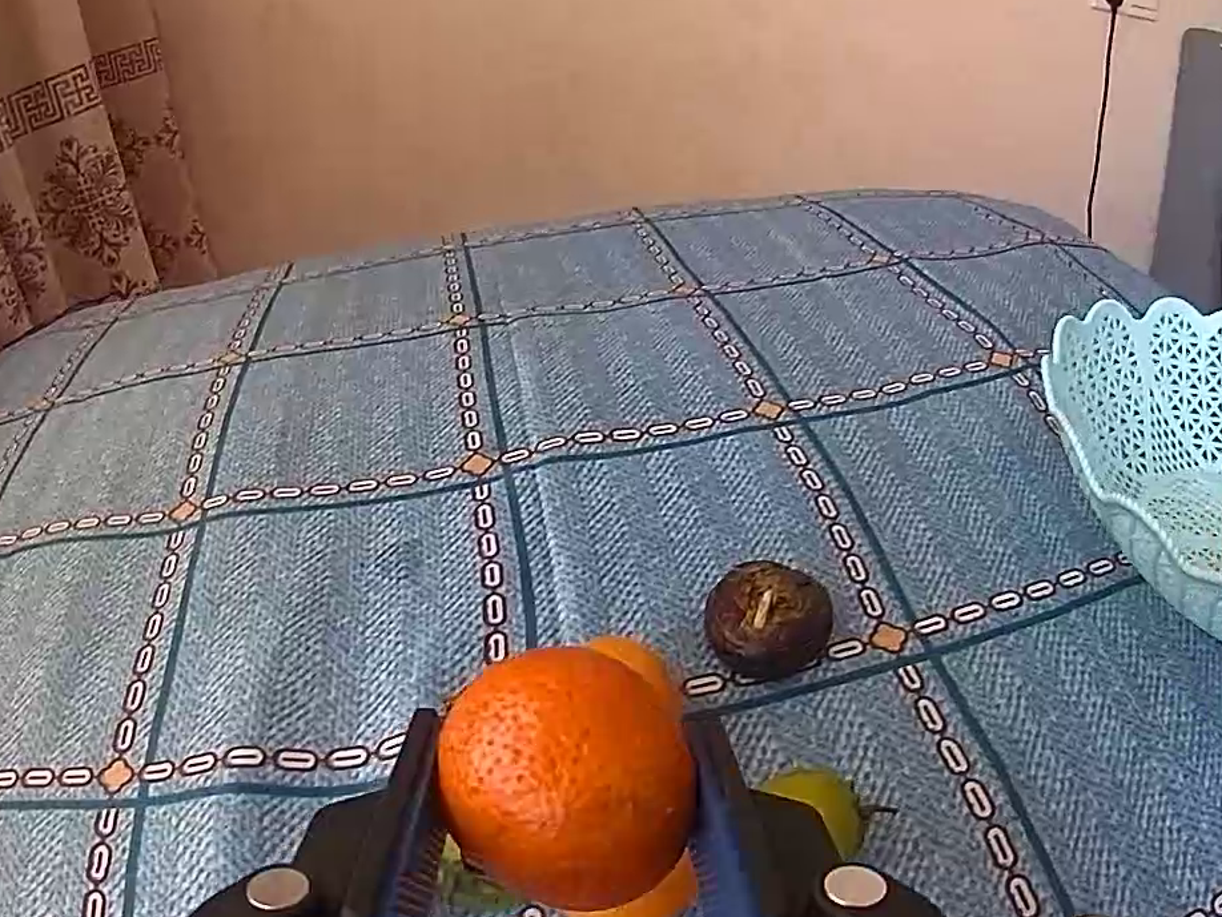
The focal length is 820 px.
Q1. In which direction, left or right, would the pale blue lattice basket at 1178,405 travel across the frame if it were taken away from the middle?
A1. Right.

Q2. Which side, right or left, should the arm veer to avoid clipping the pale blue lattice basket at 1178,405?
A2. Left.

